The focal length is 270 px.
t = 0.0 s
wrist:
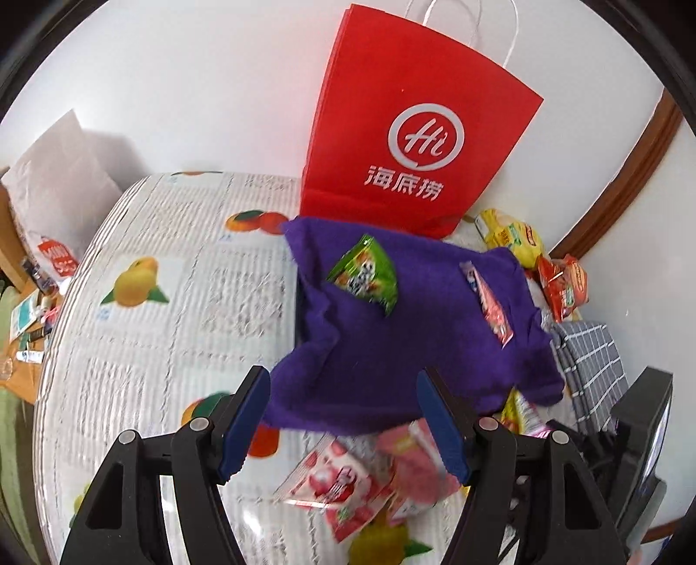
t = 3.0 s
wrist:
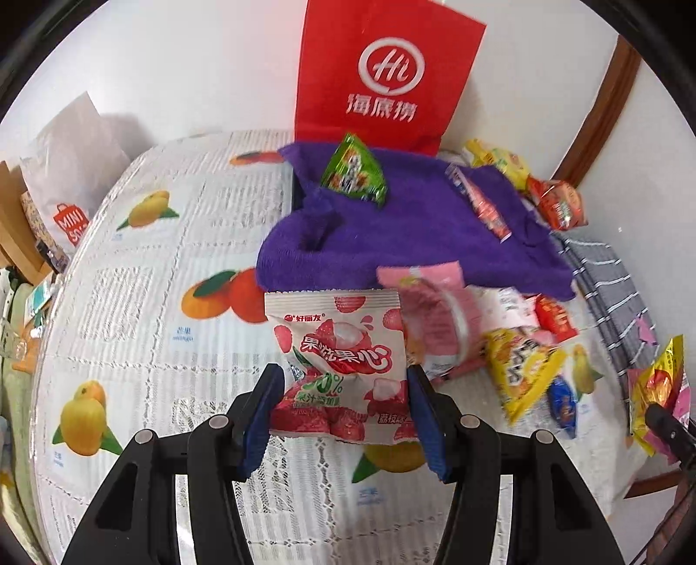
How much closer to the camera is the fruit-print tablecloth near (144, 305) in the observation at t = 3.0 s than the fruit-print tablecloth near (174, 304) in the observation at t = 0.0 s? 4.3 centimeters
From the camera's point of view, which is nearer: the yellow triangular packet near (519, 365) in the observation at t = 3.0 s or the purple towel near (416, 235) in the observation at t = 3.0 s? the yellow triangular packet
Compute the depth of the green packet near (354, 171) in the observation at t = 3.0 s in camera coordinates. 25.9 centimeters
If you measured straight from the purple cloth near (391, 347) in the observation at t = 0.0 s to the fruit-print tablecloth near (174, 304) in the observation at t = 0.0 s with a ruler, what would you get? 22.0 centimeters
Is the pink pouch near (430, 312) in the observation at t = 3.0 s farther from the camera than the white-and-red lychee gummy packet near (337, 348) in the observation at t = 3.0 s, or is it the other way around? the pink pouch
